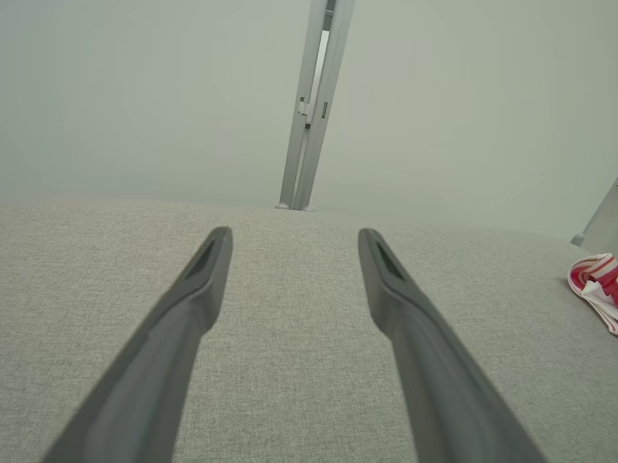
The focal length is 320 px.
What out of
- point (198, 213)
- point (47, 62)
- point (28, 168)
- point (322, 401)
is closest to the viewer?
point (322, 401)

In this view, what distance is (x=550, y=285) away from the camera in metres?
0.44

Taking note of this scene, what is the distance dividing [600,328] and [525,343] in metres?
0.14

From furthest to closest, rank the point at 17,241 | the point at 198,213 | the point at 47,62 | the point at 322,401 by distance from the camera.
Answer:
the point at 47,62 → the point at 198,213 → the point at 17,241 → the point at 322,401

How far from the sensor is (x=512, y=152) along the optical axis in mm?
869

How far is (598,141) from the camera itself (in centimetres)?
90.6

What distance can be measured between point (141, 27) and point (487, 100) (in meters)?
0.80

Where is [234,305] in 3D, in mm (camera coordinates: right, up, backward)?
(-67, -67, -282)

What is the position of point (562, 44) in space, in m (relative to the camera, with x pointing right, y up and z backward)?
(0.604, 0.446, -0.745)

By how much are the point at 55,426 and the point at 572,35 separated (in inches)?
44.15

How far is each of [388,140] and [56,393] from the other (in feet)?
2.52

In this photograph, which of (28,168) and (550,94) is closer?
(28,168)

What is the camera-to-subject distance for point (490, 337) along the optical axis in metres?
0.32

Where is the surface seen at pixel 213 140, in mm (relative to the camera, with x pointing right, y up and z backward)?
(-220, 211, -702)

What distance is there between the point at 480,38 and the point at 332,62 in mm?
342

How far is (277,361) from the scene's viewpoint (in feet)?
0.80

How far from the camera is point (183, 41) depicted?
1.948 feet

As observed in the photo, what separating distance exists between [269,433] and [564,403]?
25.1 cm

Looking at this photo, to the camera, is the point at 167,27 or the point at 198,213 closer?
the point at 198,213

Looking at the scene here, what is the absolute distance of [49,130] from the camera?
0.62 meters

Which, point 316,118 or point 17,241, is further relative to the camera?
point 316,118

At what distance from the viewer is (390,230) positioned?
49.5 cm

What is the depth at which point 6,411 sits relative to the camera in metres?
0.17
